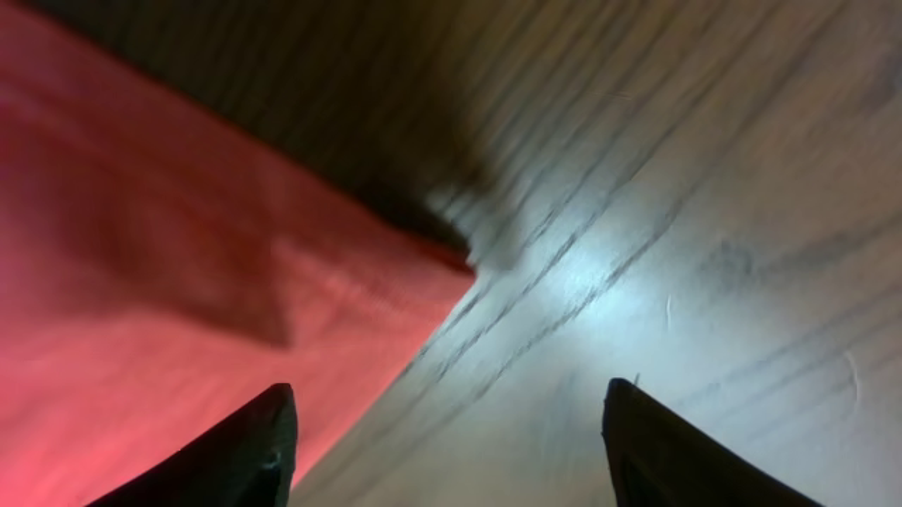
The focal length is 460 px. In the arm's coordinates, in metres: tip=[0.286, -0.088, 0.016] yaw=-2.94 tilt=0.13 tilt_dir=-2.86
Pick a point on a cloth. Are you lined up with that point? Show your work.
Cloth: at (205, 282)
Going straight down, the gripper lands at: (433, 341)
Error right in the picture ≈ -0.053 m
Error up in the picture ≈ 0.021 m
Picture right, in the arm's axes = (cos(yaw), sin(yaw)) = (cos(-2.94), sin(-2.94)) = (-0.980, -0.200)
Picture up, in the arm's axes = (-sin(yaw), cos(yaw)) = (0.200, -0.980)
Move = error right * picture right + error up * picture up = -0.053 * (-0.980, -0.200) + 0.021 * (0.200, -0.980) = (0.056, -0.010) m
Goal = tip + move = (0.286, -0.088) + (0.056, -0.010) = (0.342, -0.098) m
Distance to move = sqrt(0.056^2 + (-0.010)^2) = 0.057 m
Lined up (within 0.02 m)? 0.057 >= 0.02, so no
